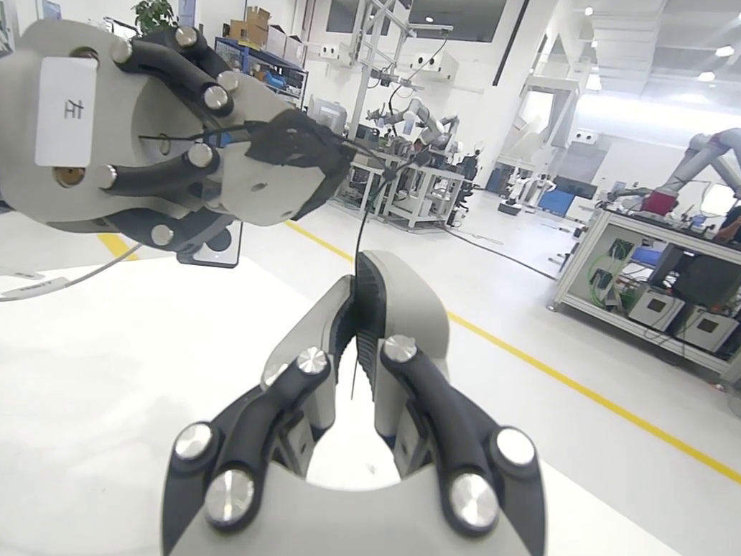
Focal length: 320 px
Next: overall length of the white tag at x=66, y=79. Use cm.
4.0 centimetres

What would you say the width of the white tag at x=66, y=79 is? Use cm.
2.1 centimetres

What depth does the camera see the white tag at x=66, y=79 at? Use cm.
11.8 centimetres

